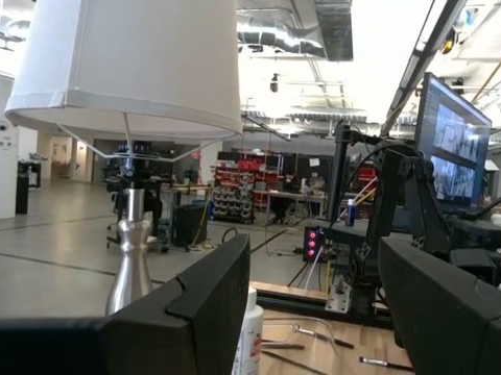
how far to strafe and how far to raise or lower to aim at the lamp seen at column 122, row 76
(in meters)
left: 0.172 and up: 0.049
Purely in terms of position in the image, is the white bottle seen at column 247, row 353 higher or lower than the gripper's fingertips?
lower
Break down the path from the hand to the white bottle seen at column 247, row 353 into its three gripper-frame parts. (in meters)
left: 0.062, down: 0.317 and forward: 0.265
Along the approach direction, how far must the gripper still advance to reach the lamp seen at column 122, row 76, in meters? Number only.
0.255
